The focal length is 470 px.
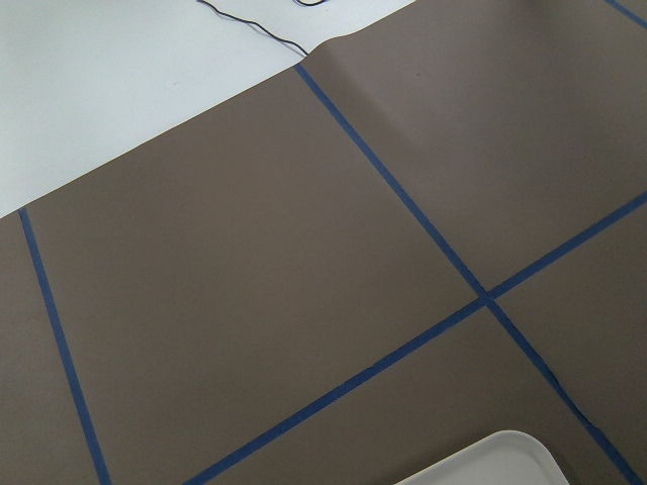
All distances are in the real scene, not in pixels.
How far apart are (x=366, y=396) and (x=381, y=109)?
1.138ft

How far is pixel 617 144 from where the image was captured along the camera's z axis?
1.726ft

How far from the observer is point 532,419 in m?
0.417

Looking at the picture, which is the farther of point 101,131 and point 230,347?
point 101,131

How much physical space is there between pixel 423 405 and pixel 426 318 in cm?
8.3

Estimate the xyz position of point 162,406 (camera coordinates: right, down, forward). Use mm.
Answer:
(-159, 159, 463)

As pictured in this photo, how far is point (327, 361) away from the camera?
0.462 meters

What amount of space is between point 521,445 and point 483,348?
0.088 meters

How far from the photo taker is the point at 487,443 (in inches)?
16.09

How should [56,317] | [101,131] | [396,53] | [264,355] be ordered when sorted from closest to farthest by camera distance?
[264,355]
[56,317]
[396,53]
[101,131]

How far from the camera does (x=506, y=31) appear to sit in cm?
62.0

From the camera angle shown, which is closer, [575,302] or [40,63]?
[575,302]

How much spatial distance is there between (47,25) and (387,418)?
0.971 metres

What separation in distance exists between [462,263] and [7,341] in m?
0.499

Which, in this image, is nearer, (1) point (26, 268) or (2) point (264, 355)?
(2) point (264, 355)

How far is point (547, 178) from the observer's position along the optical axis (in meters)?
0.519

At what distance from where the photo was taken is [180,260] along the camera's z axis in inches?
20.94

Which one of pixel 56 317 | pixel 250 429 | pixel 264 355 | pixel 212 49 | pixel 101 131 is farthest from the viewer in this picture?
pixel 212 49

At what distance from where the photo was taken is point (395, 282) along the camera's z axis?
19.23 inches

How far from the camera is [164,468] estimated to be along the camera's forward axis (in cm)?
43.7

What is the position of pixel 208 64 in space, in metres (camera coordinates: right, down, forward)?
(-0.199, -0.313, 0.813)

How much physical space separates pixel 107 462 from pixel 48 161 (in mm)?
522

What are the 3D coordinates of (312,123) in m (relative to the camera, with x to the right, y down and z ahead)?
(-0.014, -0.153, 0.593)
